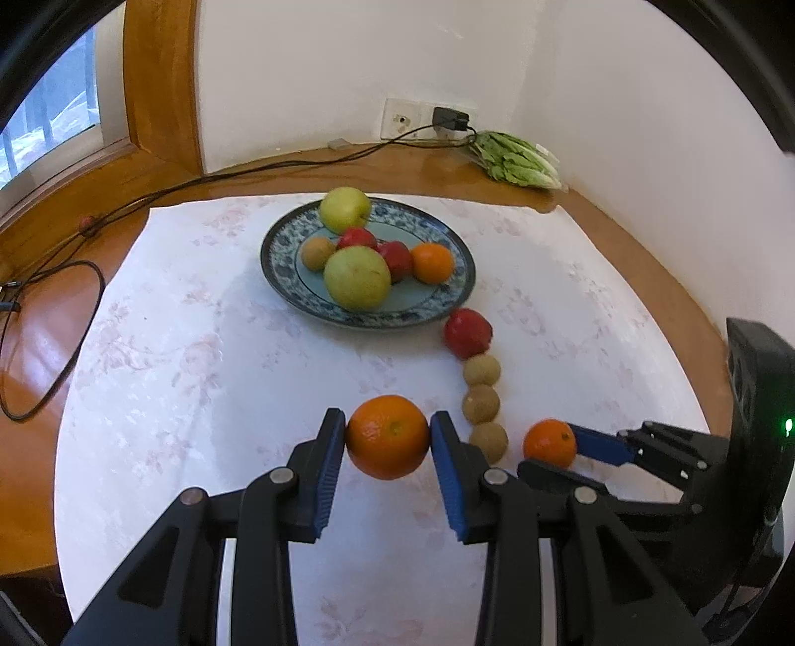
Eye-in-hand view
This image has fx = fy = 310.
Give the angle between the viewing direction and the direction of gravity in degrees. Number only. 42
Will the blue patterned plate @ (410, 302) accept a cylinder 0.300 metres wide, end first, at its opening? no
